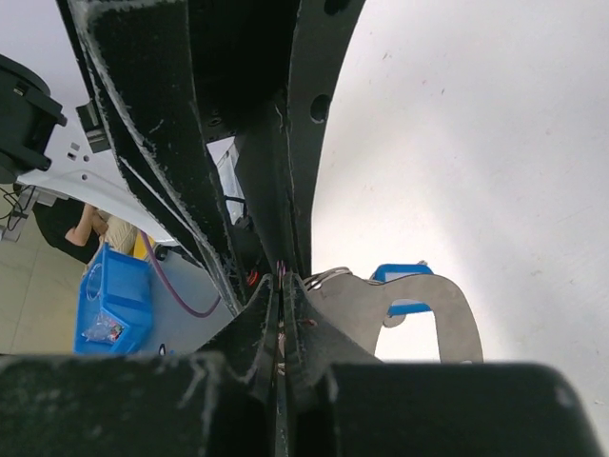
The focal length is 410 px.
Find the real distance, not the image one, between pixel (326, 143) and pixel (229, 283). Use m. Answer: about 0.466 m
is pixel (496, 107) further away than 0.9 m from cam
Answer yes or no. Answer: no
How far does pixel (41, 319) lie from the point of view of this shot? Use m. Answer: about 2.425 m
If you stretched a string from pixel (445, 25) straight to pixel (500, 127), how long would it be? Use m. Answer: about 0.175 m
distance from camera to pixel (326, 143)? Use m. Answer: about 0.586 m
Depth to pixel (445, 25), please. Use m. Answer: about 0.484 m
